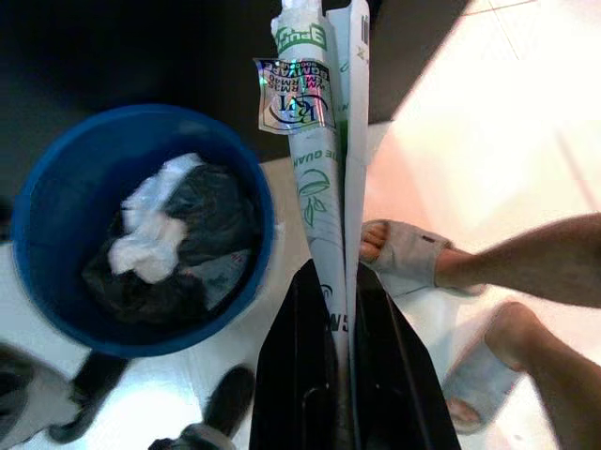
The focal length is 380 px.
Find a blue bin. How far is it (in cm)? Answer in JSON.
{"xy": [69, 199], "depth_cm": 51.0}
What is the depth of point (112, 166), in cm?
53.7
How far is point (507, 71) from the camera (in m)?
0.895
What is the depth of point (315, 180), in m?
0.085
